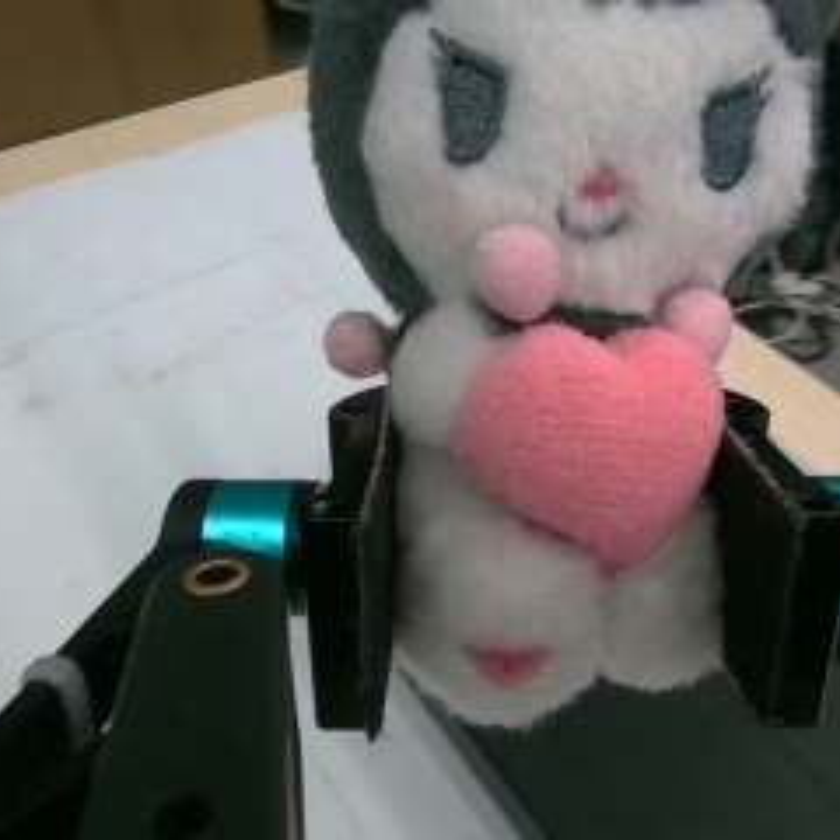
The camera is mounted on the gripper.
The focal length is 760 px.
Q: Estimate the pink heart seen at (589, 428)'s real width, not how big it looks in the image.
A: About 0.026 m
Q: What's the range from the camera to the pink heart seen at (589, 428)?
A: About 0.077 m
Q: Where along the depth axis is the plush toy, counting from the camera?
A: About 0.075 m
